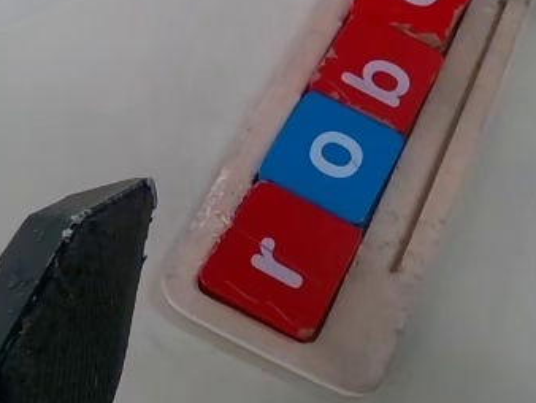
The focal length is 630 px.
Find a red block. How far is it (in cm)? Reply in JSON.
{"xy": [283, 257], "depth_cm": 15.7}
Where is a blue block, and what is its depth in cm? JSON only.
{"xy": [332, 154], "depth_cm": 17.2}
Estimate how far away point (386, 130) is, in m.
0.177
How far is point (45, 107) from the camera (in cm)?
17.8
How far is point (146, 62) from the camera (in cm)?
18.9
